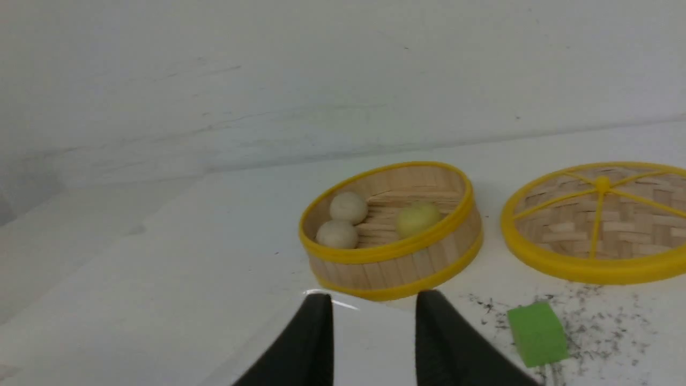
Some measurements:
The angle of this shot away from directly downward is 66 deg.
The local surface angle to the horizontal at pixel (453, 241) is 89 deg.
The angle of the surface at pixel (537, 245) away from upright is 78 deg.
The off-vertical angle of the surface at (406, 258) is 0 deg.
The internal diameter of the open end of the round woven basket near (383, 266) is 8.2 inches.
